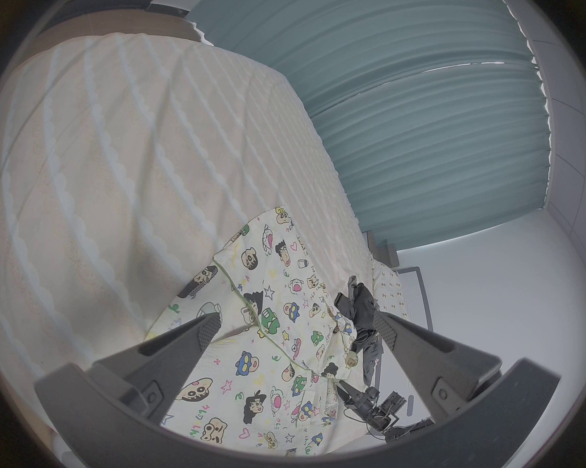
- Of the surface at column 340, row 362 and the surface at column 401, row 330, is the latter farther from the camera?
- No
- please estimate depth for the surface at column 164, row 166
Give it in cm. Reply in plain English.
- 18.7 cm from the camera.
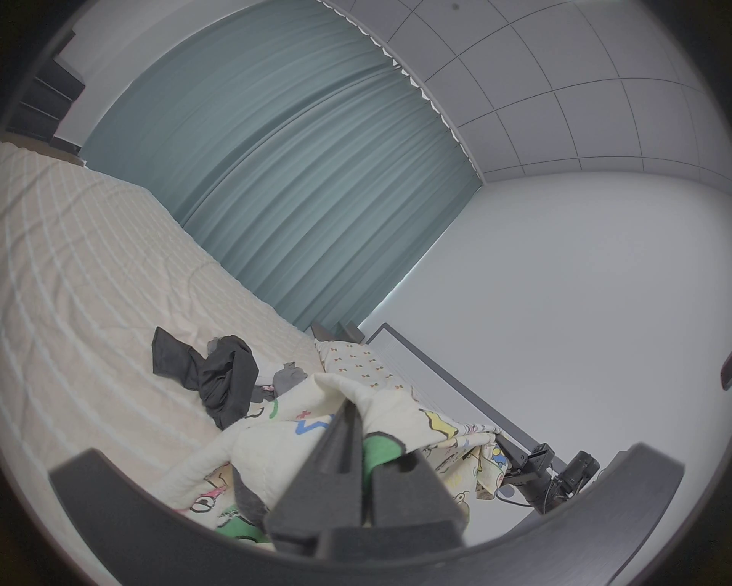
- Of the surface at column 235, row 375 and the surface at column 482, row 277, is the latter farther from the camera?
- Yes
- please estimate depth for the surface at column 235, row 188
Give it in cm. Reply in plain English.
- 119.6 cm from the camera.
